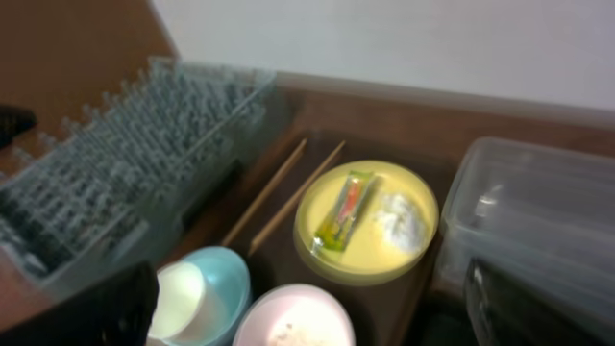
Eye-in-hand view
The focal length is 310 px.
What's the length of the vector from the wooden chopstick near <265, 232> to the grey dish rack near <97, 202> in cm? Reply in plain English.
Going straight from the wooden chopstick near <265, 232> to the grey dish rack near <97, 202> covers 35.1 centimetres.
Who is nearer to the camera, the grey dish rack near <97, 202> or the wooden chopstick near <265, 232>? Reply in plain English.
Between the grey dish rack near <97, 202> and the wooden chopstick near <265, 232>, the lens is nearest to the wooden chopstick.
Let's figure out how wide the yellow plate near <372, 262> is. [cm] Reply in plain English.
The yellow plate near <372, 262> is roughly 18.5 centimetres across.
